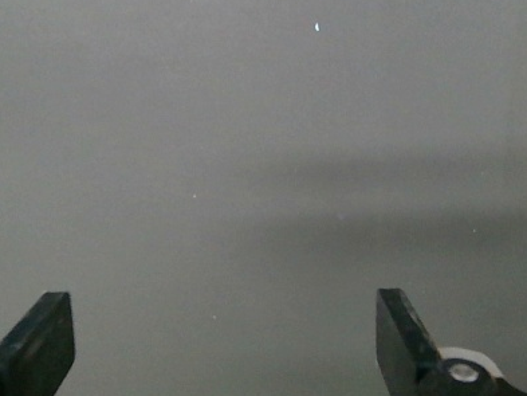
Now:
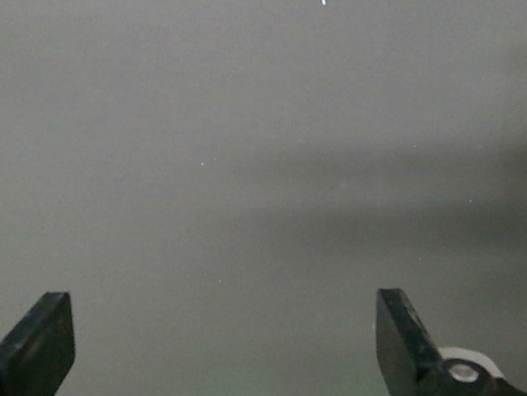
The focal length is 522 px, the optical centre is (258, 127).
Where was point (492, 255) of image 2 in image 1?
[499, 286]
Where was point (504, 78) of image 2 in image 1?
[507, 103]
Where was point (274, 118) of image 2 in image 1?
[268, 148]
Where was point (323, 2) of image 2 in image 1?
[317, 27]
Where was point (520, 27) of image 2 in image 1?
[522, 50]
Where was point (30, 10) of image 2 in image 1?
[14, 40]
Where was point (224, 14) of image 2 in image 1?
[214, 41]
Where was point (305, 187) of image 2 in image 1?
[301, 218]
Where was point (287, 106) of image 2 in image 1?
[281, 135]
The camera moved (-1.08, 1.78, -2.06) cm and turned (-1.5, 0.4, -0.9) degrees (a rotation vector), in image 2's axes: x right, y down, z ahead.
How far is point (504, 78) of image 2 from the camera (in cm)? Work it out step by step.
In image 1: (507, 103)
Lens distortion: small
Corrected for the turn = (507, 103) rotated by (1.5, -0.4, 0.9) degrees = (503, 93)
Disparity in y = 93 - 78 = 15 px
Pixels from centre = 93 - 127 = -34 px
Depth = (focal length * move down - pixels from centre * move ahead) / disparity = (522 * 1.78 - (-34) * (-2.06)) / 15 = (929.16 - 70.04) / 15 = 859.12 / 15 = 57.3 cm
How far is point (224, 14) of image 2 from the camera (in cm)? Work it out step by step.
In image 1: (214, 41)
Lens distortion: small
Corrected for the turn = (214, 41) rotated by (1.5, -0.4, 0.9) degrees = (212, 26)
Disparity in x = 212 - 224 = -12 px
Pixels from centre = 212 - 258 = -46 px
Depth = (focal length * move right - pixels from centre * move ahead) / disparity = (522 * (-1.08) - (-46) * (-2.06)) / (-12) = (-563.76 - 94.76) / (-12) = -658.52 / (-12) = 54.9 cm
